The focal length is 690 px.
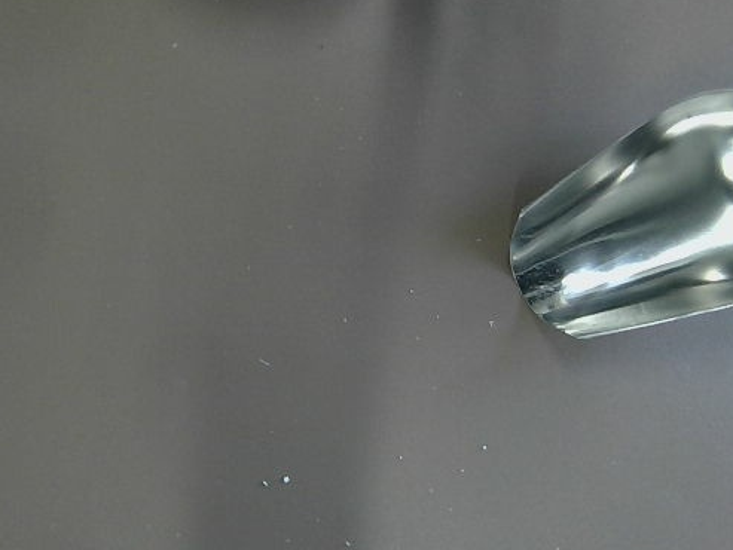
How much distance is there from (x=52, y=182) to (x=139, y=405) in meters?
0.126

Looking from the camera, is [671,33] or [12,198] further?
[12,198]

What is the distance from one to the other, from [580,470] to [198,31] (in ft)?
0.989

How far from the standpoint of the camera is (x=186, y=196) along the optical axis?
364 mm

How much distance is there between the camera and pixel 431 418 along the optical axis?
0.347 m

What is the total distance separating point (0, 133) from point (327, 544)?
276 mm

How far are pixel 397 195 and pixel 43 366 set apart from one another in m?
0.204

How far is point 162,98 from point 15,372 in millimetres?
162

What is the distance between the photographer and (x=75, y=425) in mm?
362

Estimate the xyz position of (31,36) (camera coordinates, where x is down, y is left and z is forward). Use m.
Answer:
(-0.128, 0.179, 0.376)

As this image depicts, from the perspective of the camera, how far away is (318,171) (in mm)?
359

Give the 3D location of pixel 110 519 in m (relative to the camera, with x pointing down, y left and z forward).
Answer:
(0.125, 0.131, 0.357)

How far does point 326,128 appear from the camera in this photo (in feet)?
1.182

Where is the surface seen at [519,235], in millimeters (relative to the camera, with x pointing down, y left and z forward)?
(-20, -76, 338)

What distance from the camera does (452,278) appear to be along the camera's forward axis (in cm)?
35.1

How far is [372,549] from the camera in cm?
34.6

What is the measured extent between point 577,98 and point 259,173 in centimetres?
16.9

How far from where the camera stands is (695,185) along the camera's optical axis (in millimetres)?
312

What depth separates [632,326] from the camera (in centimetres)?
32.9
